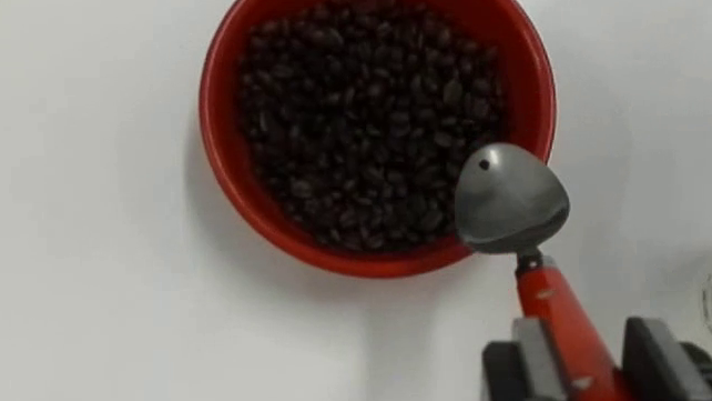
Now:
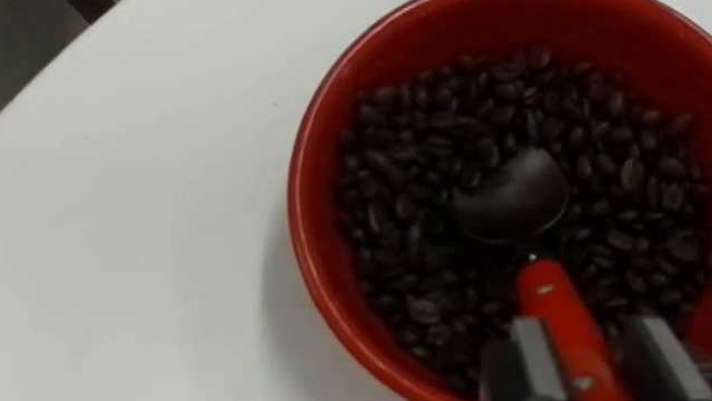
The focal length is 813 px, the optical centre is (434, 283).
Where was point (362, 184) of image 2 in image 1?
[255, 96]
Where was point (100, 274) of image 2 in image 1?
[60, 157]
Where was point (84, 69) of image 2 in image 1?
out of view
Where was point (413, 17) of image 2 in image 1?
out of view
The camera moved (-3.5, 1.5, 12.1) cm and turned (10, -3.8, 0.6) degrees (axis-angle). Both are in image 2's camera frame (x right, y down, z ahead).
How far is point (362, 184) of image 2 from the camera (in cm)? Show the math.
In image 1: (255, 96)
Lens distortion: small
With the camera's turn undone = (255, 96) rotated by (-10, 3.8, -0.6) degrees = (313, 244)
Disparity in y = 244 - 184 = 60 px
Pixels from centre = 244 - 283 = -39 px
Depth = (focal length · move down - pixels from centre · move ahead) / disparity = (813 · 1.5 - (-39) · 12.1) / 60 = (1219.5 - (-471.9)) / 60 = 1691.4 / 60 = 28.2 cm
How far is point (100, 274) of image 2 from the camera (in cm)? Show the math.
In image 1: (60, 157)
Lens distortion: small
With the camera's turn undone = (60, 157) rotated by (-10, 3.8, -0.6) degrees = (127, 305)
Disparity in y = 305 - 274 = 31 px
Pixels from centre = 305 - 283 = 22 px
Depth = (focal length · move down - pixels from centre · move ahead) / disparity = (813 · 1.5 - 22 · 12.1) / 31 = (1219.5 - 266.2) / 31 = 953.3 / 31 = 30.8 cm
